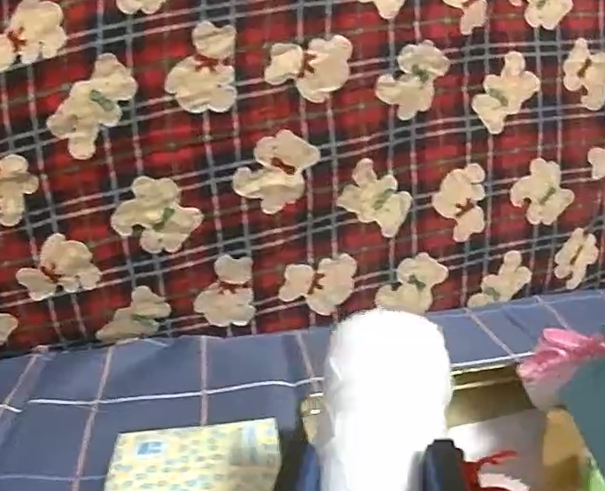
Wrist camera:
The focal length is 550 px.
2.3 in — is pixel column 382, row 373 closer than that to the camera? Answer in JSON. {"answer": false}
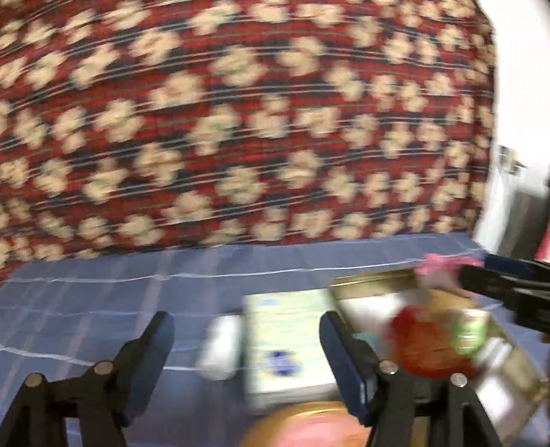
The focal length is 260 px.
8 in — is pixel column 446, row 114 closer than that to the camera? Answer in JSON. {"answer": false}
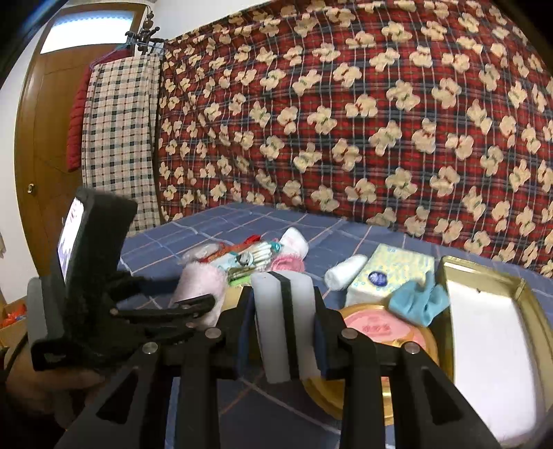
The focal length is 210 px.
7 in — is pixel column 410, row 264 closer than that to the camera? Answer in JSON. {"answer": false}
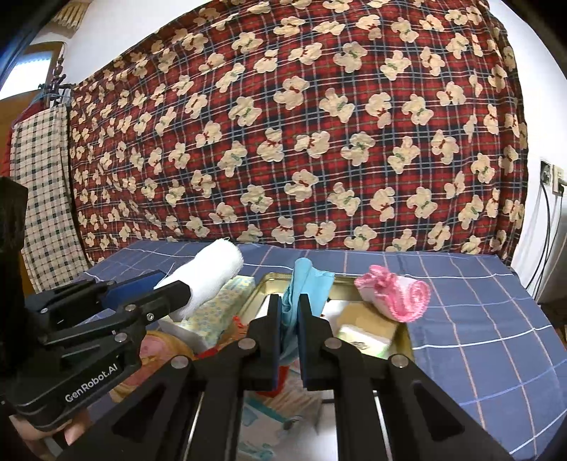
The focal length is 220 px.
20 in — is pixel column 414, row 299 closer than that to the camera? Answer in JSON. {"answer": true}
